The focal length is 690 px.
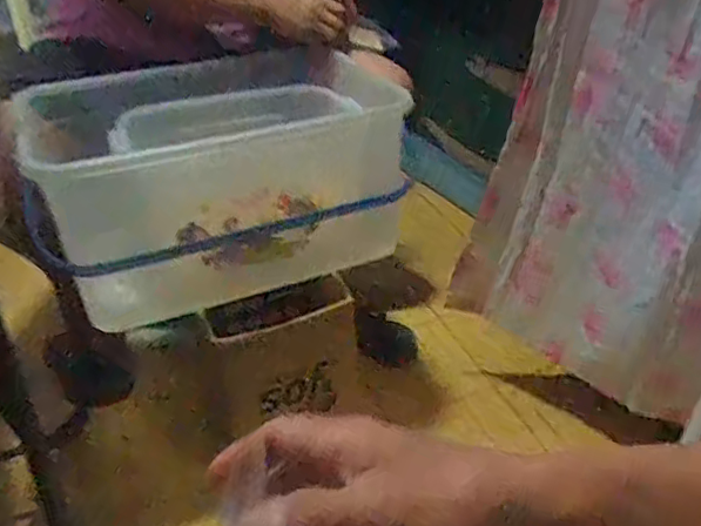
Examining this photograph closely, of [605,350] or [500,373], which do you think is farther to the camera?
[500,373]

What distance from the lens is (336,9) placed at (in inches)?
41.94

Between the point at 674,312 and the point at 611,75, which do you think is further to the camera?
the point at 674,312

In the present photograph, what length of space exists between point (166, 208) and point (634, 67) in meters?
0.60

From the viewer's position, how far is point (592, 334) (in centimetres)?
105.4

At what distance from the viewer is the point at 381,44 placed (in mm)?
1154

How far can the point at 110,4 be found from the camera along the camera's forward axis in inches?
41.10

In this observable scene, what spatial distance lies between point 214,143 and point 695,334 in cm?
73.6

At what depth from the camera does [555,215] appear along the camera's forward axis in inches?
39.76

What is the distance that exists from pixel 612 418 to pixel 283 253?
0.61 metres

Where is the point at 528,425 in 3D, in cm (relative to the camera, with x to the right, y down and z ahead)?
(29.9, 27.3, 113.7)

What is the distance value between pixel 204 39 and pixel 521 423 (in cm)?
80.1

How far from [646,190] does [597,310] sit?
0.20m

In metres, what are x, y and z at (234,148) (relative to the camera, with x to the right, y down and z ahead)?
(-0.137, -0.136, 0.826)

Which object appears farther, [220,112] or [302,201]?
[220,112]

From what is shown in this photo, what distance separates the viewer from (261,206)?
880mm

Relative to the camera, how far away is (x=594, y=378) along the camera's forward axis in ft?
3.64

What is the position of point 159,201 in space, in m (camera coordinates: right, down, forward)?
(-0.236, -0.076, 0.868)

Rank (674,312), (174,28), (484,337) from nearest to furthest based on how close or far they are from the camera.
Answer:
(674,312)
(174,28)
(484,337)

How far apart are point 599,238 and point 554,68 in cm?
26.8

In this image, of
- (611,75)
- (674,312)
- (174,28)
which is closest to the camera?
(611,75)

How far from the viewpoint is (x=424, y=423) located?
3.597 ft

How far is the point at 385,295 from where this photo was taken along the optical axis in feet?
4.41
